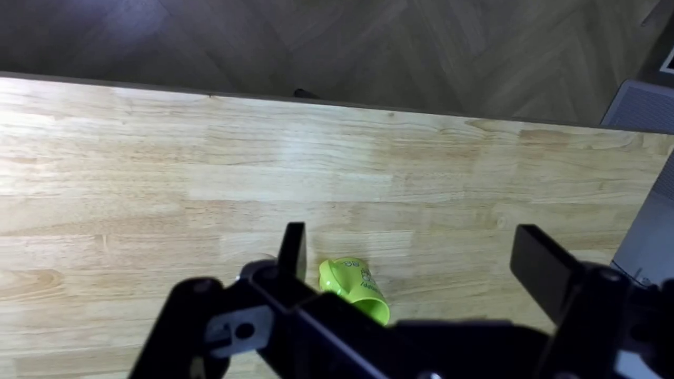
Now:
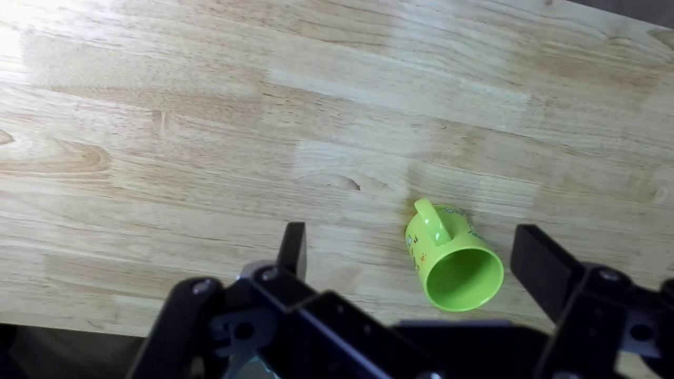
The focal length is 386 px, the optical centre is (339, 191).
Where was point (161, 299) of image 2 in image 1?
[125, 370]
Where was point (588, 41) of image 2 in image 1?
[425, 134]
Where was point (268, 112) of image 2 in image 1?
[192, 220]
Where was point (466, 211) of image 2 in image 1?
[362, 259]
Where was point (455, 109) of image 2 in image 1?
[338, 193]
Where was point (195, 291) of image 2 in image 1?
on the gripper
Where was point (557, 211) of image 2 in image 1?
[430, 246]
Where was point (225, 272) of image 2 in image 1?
hidden
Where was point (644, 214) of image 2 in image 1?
[493, 236]
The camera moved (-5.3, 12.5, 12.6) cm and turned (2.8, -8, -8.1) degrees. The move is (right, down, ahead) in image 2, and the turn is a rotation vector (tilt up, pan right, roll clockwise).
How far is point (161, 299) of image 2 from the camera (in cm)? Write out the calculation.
Same point in image 1: (125, 370)
Lens distortion: small
Corrected for the turn = (125, 370) rotated by (-2.8, 8, 8.1) degrees = (164, 353)
Parallax in y = 353 - 299 = 54 px
Pixels from centre = 353 - 191 = 162 px
Depth = (focal length * move down - pixels from centre * move ahead) / parallax = (386 * 12.5 - 162 * 12.6) / 54 = (4825 - 2041.2) / 54 = 2783.8 / 54 = 51.6 cm
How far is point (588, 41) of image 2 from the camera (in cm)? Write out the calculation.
Same point in image 1: (425, 134)
Lens distortion: small
Corrected for the turn = (425, 134) rotated by (-2.8, 8, 8.1) degrees = (489, 168)
Parallax in y = 168 - 41 = 127 px
Pixels from centre = 168 - 191 = -23 px
Depth = (focal length * move down - pixels from centre * move ahead) / parallax = (386 * 12.5 - (-23) * 12.6) / 127 = (4825 - (-289.8)) / 127 = 5114.8 / 127 = 40.3 cm
